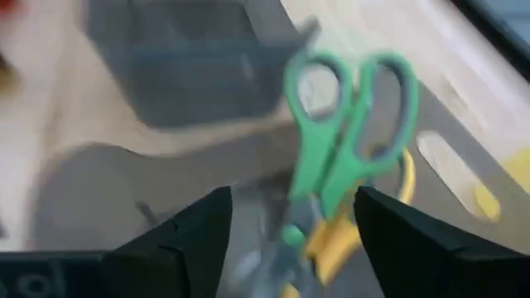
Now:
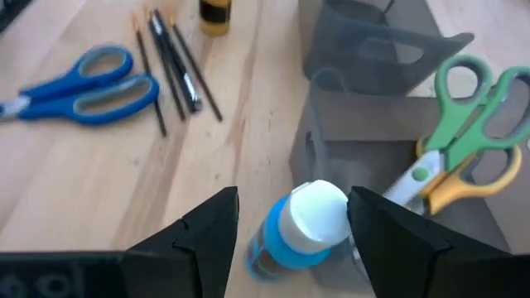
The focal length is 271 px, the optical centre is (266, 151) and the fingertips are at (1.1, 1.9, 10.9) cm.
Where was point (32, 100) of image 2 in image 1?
out of view
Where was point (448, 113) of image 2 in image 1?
[308, 138]
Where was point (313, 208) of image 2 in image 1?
out of view
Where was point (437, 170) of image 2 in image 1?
[317, 221]
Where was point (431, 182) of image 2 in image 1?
[314, 237]
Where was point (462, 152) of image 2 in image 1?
[337, 190]
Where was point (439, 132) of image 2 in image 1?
[304, 167]
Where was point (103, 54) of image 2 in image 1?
out of view
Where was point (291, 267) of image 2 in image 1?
out of view
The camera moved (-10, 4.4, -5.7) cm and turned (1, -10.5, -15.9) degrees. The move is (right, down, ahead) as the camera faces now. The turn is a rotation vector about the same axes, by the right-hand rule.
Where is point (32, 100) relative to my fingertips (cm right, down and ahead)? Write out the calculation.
Same point in image 1: out of view, so can't triangulate
Estimated depth ≈ 21.1 cm
Right of the camera ≈ -18.5 cm
Down from the camera ≈ -4.0 cm
From the fingertips = (right, down, depth) - fingertips = (-18.5, -4.0, 21.1) - (1.1, 1.9, 10.9) = (-19.6, -5.9, 10.2) cm
Would closing now pinch that exact spot? no
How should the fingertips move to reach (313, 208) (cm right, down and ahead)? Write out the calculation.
Same point in image 1: out of view, so can't triangulate
Estimated depth ≈ 10.6 cm
Right of the camera = (x - centre x) · depth / focal length = (313 - 266) · 10.6 / 271 = 1.8 cm
Down from the camera = (y - centre y) · depth / focal length = (208 - 151) · 10.6 / 271 = 2.2 cm
From the fingertips = (right, down, depth) - fingertips = (1.8, 2.2, 10.6) - (1.1, 1.9, 10.9) = (0.7, 0.3, -0.3) cm
Would closing now pinch that exact spot? yes
